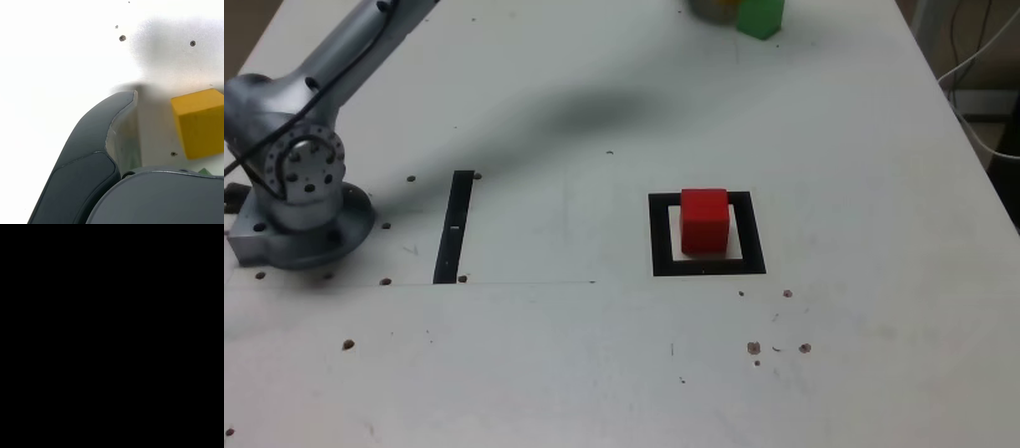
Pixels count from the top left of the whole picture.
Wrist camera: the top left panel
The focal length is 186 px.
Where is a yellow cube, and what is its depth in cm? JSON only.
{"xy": [204, 123], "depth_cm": 13.2}
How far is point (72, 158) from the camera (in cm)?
7.4
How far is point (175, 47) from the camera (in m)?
0.153
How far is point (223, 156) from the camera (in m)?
0.191
